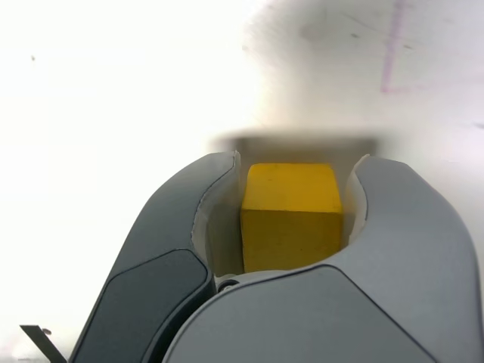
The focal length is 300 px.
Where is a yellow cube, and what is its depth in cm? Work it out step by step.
Location: (291, 213)
Endpoints: (240, 218), (341, 212)
Span in pixels = sqrt((341 - 240)^2 + (218 - 212)^2) = 101 px
True span: about 3.9 cm
Depth = focal length * true span / span in pixels = 300 * 3.9 / 101 = 11.6 cm
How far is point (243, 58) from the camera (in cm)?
13.7
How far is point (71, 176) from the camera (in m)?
0.182
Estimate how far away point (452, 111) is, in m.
0.140
